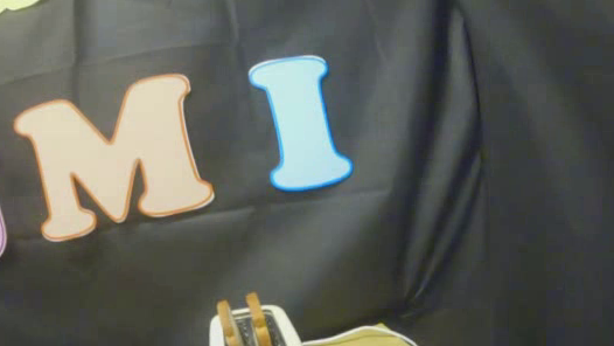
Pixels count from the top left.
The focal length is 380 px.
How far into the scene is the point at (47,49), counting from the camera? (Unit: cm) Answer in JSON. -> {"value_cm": 63.8}
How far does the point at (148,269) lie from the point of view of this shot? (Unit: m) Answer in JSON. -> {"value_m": 0.691}
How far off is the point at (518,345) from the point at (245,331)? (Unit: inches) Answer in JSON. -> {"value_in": 27.5}
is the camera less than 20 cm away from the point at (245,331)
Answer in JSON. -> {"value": false}
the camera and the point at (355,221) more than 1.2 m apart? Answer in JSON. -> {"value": false}
